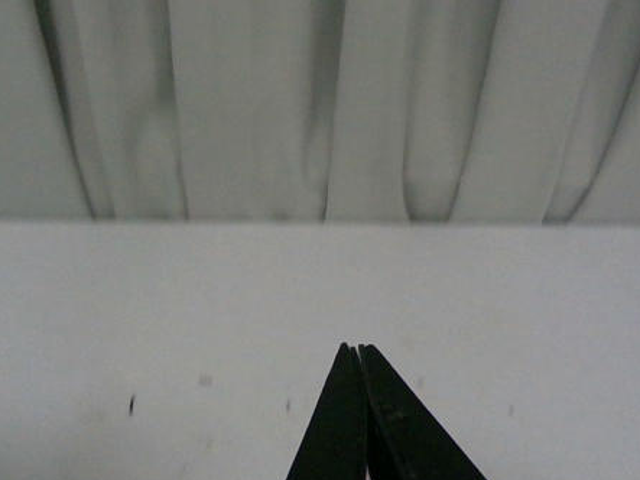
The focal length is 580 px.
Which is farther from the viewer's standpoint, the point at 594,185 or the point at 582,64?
the point at 594,185

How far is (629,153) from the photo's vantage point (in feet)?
1.799

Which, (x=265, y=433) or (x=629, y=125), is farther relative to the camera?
(x=629, y=125)

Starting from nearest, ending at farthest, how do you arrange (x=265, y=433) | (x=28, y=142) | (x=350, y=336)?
(x=265, y=433)
(x=350, y=336)
(x=28, y=142)

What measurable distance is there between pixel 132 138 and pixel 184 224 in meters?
0.107

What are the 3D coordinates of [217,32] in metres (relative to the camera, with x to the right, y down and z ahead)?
(-0.085, -0.172, 0.468)

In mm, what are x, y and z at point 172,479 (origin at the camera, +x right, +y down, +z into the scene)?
(-93, 150, 359)

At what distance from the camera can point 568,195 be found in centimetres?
59.4

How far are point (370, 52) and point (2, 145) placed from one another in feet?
1.179

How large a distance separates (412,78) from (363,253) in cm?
17.0

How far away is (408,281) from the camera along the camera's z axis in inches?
20.97

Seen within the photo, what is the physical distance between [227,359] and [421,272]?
20.2 cm

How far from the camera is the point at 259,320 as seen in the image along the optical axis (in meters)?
0.485

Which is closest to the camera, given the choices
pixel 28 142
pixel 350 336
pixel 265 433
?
pixel 265 433

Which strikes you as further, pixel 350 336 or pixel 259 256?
pixel 259 256

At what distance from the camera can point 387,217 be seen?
1.988 feet

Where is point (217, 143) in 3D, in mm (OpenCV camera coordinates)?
(-98, -91, 540)

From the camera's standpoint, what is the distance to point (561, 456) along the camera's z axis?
38.9 cm

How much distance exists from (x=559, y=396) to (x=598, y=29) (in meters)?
0.289

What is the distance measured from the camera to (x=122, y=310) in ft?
1.601

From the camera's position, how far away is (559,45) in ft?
1.543

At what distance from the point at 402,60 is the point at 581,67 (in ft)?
0.483

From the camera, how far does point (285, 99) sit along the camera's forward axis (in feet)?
1.682
